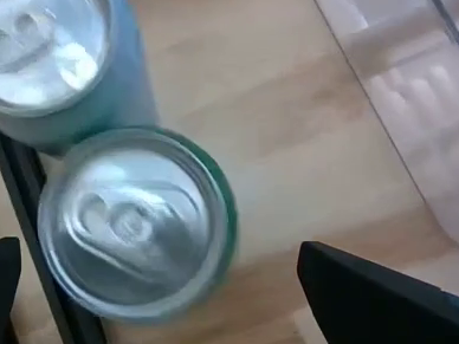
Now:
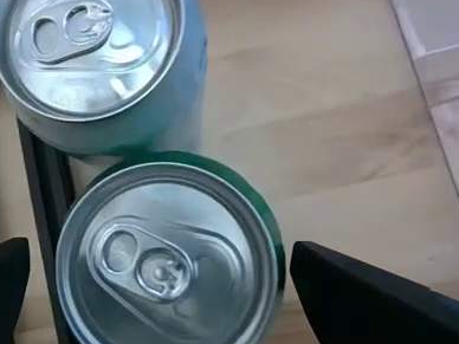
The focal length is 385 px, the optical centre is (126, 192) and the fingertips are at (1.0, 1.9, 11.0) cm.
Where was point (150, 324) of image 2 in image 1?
[127, 269]
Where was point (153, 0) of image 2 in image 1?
[86, 2]
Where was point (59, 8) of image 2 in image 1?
[8, 20]
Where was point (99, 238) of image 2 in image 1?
[73, 205]
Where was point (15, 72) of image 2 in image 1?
out of view
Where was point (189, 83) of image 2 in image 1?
[129, 67]
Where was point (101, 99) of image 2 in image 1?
[58, 93]
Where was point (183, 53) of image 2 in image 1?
[119, 43]
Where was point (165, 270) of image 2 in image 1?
[132, 221]
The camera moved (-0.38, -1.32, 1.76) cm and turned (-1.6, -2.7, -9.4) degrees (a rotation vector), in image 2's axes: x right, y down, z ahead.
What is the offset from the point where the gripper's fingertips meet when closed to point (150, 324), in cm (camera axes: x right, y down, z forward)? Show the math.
Match in image 1: (127, 269)
Lens distortion: small
Corrected for the turn = (127, 269) rotated by (1.6, 2.7, 9.4) degrees = (133, 259)
Disparity in y = 259 − 324 = -65 px
Pixels from centre = 259 − 192 = 67 px
Depth = (focal length × move down − pixels from centre × move ahead) / disparity = (385 × (-1.32) − 67 × 1.76) / (-65) = (-508.2 − 117.92) / (-65) = -626.12 / (-65) = 9.6 cm
Right of the camera = (x − centre x) × depth / focal length = (150 − 126) × 9.6 / 385 = 0.6 cm
Down from the camera = (y − centre y) × depth / focal length = (324 − 192) × 9.6 / 385 = 3.3 cm
From the fingertips = (right, down, depth) − fingertips = (0.6, 3.3, 9.6) − (1.0, 1.9, 11.0) = (-0.4, 1.4, -1.4) cm
Is that point where the fingertips would close? yes
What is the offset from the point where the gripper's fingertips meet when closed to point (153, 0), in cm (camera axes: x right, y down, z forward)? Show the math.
Match in image 1: (86, 2)
Lens distortion: small
Corrected for the turn = (86, 2) rotated by (1.6, 2.7, 9.4) degrees = (137, -14)
Disparity in x = 137 − 153 = -16 px
Pixels from centre = 137 − 126 = 11 px
Depth = (focal length × move right − pixels from centre × move ahead) / disparity = (385 × (-0.38) − 11 × 1.76) / (-16) = (-146.3 − 19.36) / (-16) = -165.66 / (-16) = 10.4 cm
Right of the camera = (x − centre x) × depth / focal length = (153 − 126) × 10.4 / 385 = 0.7 cm
Down from the camera = (y − centre y) × depth / focal length = (0 − 192) × 10.4 / 385 = -5.2 cm
From the fingertips = (right, down, depth) − fingertips = (0.7, -5.2, 10.4) − (1.0, 1.9, 11.0) = (-0.3, -7.1, -0.6) cm
Is that point where the fingertips would close? no
